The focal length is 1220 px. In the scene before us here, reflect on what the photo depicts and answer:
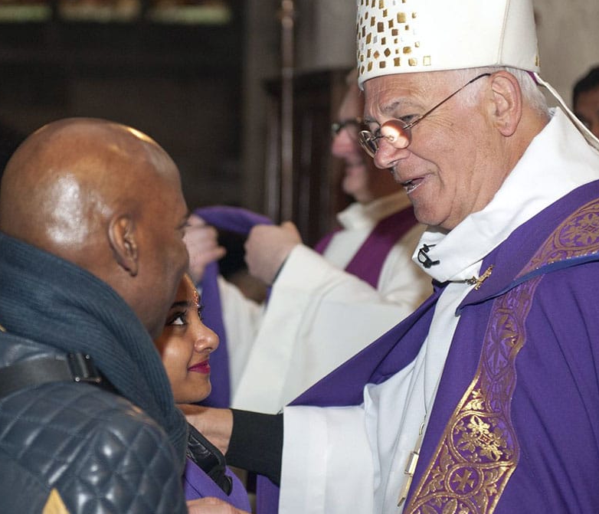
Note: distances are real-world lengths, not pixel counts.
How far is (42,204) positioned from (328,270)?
246 cm

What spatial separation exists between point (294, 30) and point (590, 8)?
336 centimetres

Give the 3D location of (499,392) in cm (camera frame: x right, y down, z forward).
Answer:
(37, 25, 227)

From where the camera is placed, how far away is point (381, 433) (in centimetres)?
277

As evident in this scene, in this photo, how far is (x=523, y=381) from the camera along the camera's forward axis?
7.39 ft

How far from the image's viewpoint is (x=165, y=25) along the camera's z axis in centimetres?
1132

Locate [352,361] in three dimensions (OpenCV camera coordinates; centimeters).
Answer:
(12, 24, 286)

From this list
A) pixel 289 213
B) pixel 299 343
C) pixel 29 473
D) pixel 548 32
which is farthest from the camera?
pixel 289 213

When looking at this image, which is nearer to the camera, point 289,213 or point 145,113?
point 289,213

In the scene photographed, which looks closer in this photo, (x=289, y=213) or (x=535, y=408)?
(x=535, y=408)

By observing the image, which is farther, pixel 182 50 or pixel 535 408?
pixel 182 50

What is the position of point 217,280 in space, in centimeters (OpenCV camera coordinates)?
(-29, 8, 437)

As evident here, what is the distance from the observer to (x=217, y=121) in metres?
11.3

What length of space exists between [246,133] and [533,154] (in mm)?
8406

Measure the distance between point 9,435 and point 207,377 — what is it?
944 millimetres

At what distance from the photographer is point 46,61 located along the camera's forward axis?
1120 centimetres

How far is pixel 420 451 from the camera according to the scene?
92.4 inches

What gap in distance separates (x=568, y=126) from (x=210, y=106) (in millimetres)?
8850

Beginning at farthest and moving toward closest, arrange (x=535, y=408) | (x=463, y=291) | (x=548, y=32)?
(x=548, y=32), (x=463, y=291), (x=535, y=408)

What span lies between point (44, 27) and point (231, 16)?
1755mm

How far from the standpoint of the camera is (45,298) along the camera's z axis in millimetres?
1506

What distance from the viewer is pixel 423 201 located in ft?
8.56

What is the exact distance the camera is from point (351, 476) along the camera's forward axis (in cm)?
277
